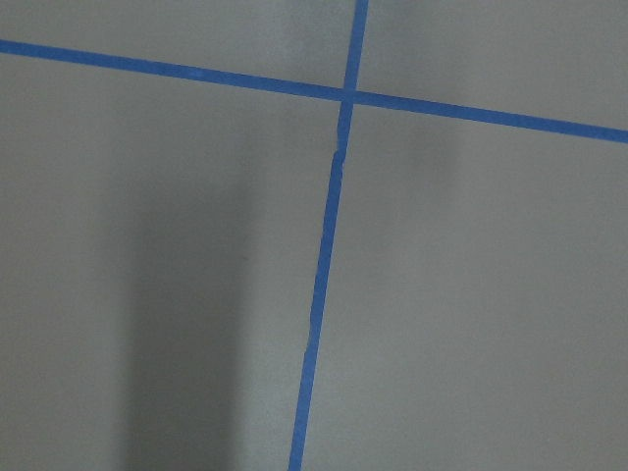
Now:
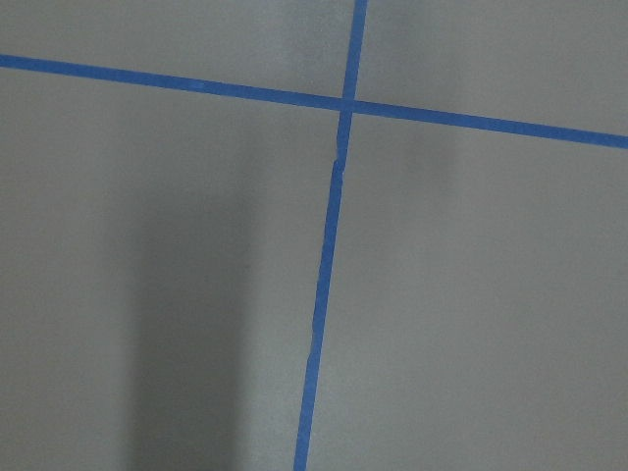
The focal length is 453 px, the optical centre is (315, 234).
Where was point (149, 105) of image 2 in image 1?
[146, 93]
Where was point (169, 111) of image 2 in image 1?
[166, 99]
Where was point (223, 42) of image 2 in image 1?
[222, 29]
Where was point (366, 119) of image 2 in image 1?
[367, 110]
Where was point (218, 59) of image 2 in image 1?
[217, 46]
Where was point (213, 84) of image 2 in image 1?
[212, 73]
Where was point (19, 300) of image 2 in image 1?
[12, 290]
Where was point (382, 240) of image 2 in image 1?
[381, 234]
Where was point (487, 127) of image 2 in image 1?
[490, 119]
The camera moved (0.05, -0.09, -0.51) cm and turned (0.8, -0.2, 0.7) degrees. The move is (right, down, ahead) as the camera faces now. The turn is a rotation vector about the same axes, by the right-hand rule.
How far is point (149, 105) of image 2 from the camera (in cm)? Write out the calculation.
In image 1: (146, 93)
Lens distortion: small
With the camera's turn undone = (146, 93) rotated by (-0.8, 0.2, -0.7) degrees = (147, 102)
Shift in y = 102 - 105 = -3 px, too small to triangulate
Estimated depth ≈ 36.2 cm
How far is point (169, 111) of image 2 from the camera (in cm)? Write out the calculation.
In image 1: (166, 99)
Lens distortion: small
With the camera's turn undone = (166, 99) rotated by (-0.8, 0.2, -0.7) degrees = (167, 108)
Shift in y = 108 - 111 = -3 px, too small to triangulate
Estimated depth ≈ 36.3 cm
